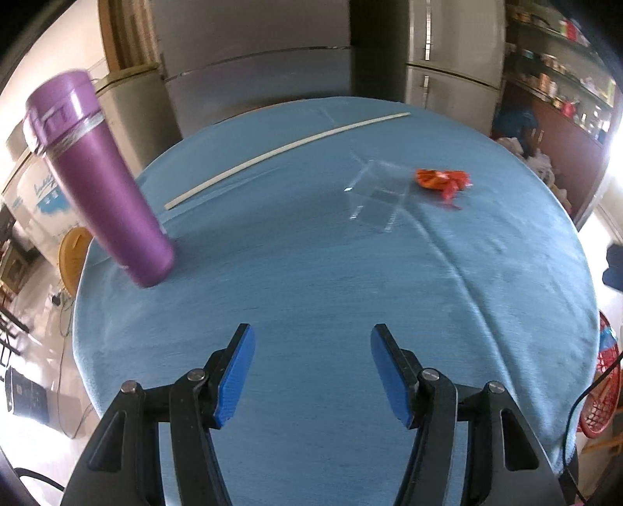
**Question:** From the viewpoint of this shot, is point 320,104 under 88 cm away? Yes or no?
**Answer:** yes

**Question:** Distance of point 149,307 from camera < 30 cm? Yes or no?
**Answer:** yes

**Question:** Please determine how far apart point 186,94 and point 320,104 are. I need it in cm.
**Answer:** 42.5 cm

